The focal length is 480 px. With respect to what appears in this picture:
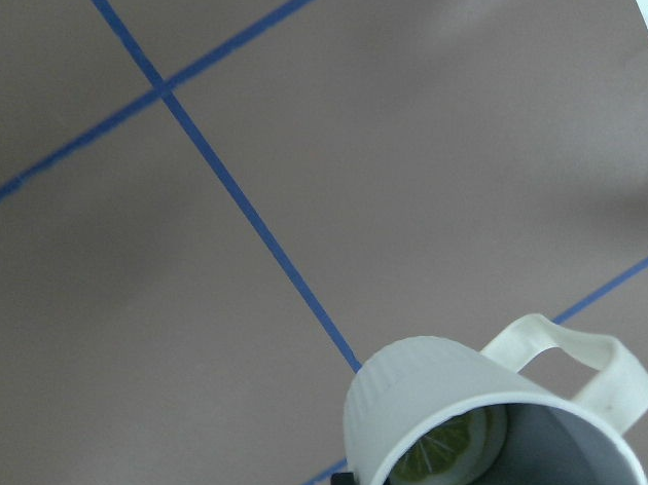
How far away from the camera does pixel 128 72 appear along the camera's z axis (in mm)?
385

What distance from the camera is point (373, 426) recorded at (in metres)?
0.162

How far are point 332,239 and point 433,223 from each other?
0.097 metres

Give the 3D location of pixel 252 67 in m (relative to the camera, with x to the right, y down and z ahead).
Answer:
(-0.059, -0.145, 0.398)

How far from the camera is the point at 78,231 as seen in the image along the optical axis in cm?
40.4

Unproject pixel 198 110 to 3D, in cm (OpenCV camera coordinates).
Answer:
(-10.5, -11.0, 39.9)

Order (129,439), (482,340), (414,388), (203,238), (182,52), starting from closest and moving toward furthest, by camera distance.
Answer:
(414,388) < (182,52) < (203,238) < (129,439) < (482,340)

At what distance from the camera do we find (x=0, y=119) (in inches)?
14.86

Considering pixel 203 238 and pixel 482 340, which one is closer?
pixel 203 238

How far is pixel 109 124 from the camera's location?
391mm

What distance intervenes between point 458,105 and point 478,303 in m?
0.193

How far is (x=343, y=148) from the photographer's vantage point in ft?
1.388

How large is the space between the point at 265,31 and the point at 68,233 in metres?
0.236

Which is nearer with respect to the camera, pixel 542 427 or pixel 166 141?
pixel 542 427

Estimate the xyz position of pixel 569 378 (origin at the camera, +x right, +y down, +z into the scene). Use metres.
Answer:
(0.264, 0.147, 0.511)

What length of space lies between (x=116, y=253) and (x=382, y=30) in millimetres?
296

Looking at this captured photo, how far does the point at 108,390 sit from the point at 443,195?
357 millimetres

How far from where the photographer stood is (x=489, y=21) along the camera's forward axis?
41.8 centimetres

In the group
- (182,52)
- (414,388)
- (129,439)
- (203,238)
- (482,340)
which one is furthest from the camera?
(482,340)

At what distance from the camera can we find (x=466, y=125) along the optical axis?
1.428ft

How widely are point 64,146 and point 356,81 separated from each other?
247 mm

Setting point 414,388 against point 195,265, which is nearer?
point 414,388

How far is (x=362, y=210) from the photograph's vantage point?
43.8 centimetres
